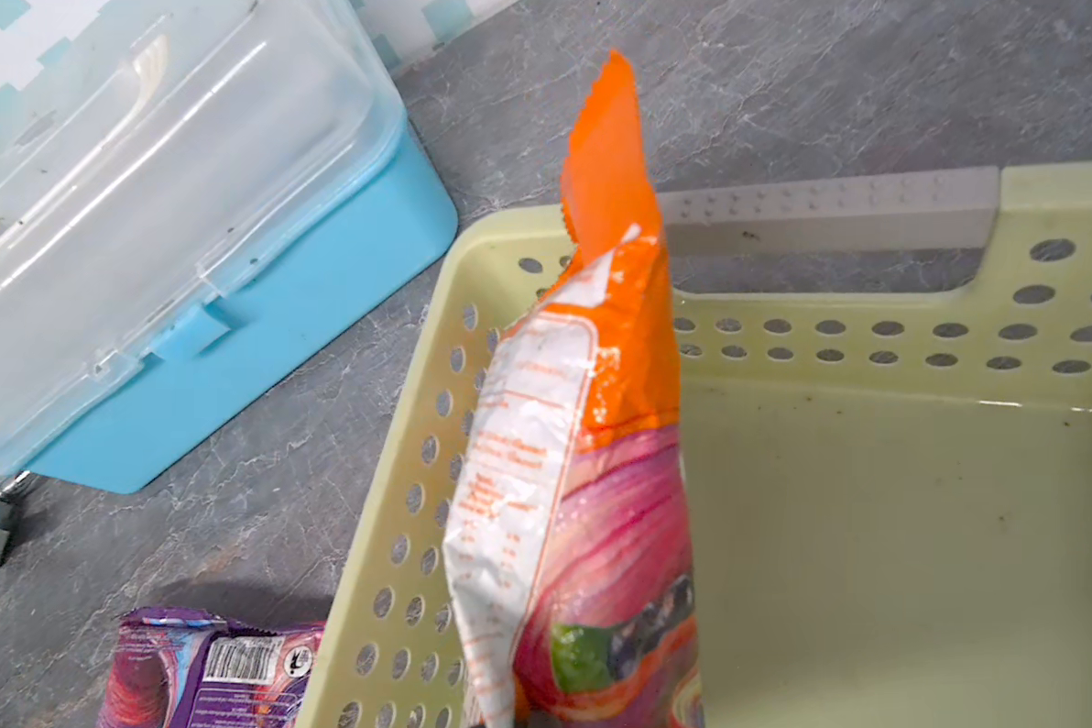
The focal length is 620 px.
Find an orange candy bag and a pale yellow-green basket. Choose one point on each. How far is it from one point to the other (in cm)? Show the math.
Orange candy bag: pixel (595, 460), depth ≈ 9.0 cm
Pale yellow-green basket: pixel (977, 557), depth ≈ 17.6 cm
Gap across the image ≈ 12.6 cm
Depth gap = 17.6 − 9.0 = 8.6 cm
Straight-line distance = √(gap across the image² + depth gap²) = √(12.6² + 8.6²) = 15.3 cm
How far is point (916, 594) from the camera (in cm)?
18.0
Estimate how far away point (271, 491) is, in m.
0.32
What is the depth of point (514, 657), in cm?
8.9
